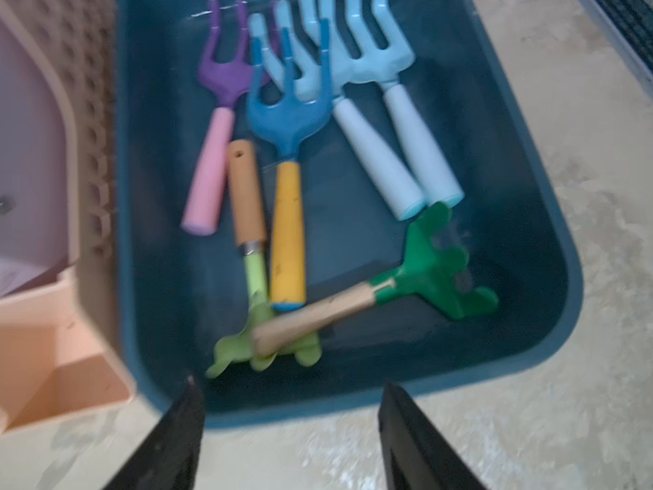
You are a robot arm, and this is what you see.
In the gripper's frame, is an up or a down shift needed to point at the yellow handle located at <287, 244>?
Down.
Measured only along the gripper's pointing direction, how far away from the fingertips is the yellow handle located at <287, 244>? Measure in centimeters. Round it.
Around 14 cm.
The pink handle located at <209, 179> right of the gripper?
No.
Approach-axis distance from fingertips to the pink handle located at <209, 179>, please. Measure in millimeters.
Around 178 mm.
